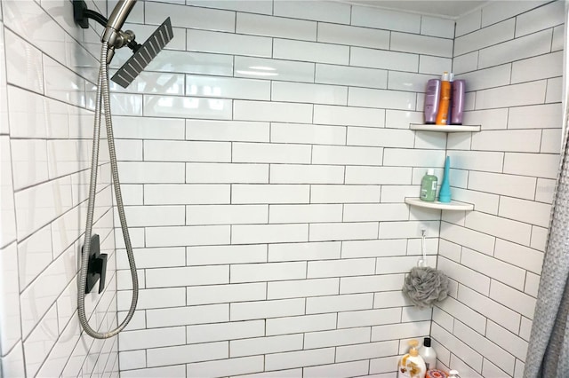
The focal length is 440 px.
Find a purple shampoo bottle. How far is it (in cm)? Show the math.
Position in the image: (432, 100)
Opposite edges: (429, 123), (435, 79)
Size in the image = √((435 − 429)² + (123 − 79)²) = 44 px
Real size ≈ 17.2 cm
Distance from the camera = focal length × real size ÷ size in the image = 440 × 17.2 ÷ 44 = 172.0 cm
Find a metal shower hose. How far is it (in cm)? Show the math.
Position in the image: (91, 204)
Opposite edges: (104, 42), (107, 337)
Size in the image = √((107 − 104)² + (337 − 42)²) = 295 px
Real size ≈ 73.6 cm
Distance from the camera = focal length × real size ÷ size in the image = 440 × 73.6 ÷ 295 = 109.8 cm
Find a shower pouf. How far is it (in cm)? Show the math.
Position in the image: (425, 287)
Opposite edges: (403, 286), (447, 287)
Size in the image = √((447 − 403)² + (287 − 286)²) = 44 px
Real size ≈ 17.7 cm
Distance from the camera = focal length × real size ÷ size in the image = 440 × 17.7 ÷ 44 = 177.0 cm
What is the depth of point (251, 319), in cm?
169.3
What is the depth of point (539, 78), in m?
1.428
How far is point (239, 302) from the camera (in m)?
1.674
